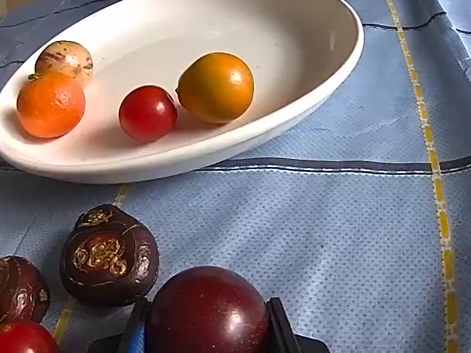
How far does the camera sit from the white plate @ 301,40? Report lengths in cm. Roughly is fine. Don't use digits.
Twenty-four centimetres.
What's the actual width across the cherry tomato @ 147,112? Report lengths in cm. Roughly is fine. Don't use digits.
Three centimetres.
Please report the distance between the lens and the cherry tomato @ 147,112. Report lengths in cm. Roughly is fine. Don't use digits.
Nineteen centimetres.
